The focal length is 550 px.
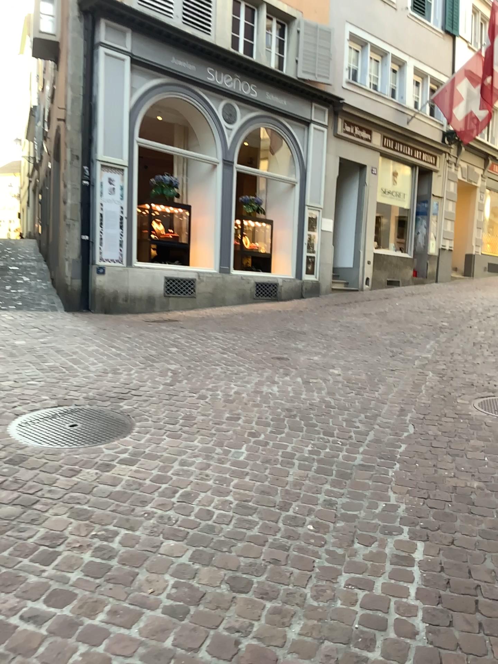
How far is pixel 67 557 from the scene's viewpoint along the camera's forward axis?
2.06m

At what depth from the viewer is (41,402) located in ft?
12.2

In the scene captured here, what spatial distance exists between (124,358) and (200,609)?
330 cm

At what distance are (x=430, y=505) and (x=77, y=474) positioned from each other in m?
1.71

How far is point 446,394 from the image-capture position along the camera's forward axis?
4496 mm

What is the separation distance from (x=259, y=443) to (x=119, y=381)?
147cm

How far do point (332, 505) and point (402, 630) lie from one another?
0.84m

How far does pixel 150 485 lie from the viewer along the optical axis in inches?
106

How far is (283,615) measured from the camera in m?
1.86

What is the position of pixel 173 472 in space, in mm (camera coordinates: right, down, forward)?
(-381, 757, 2842)

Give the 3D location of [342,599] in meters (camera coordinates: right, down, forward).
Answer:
(0.33, 0.97, 1.95)

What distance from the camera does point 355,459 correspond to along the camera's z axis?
3189 mm

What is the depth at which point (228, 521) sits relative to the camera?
2.41 m

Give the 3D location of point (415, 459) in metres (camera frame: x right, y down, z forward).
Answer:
(0.96, 0.77, 3.18)

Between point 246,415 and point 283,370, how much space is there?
1.25 m

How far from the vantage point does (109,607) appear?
1822mm

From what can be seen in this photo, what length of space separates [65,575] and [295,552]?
879 millimetres

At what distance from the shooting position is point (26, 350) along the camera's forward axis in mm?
4879
